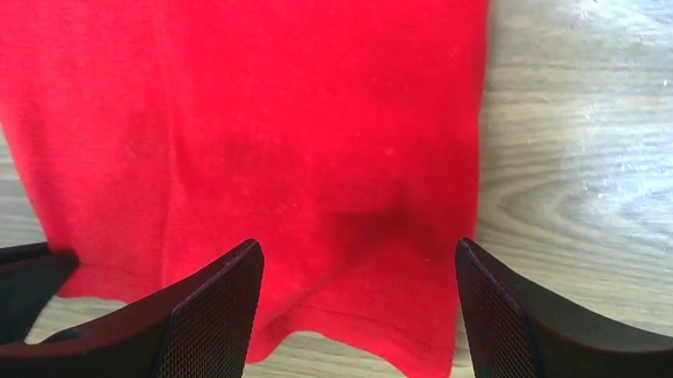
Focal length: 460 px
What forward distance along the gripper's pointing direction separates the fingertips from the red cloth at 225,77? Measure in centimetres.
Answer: 6.4
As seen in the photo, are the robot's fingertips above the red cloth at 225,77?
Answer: no
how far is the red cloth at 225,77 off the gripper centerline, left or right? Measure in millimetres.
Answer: left 50
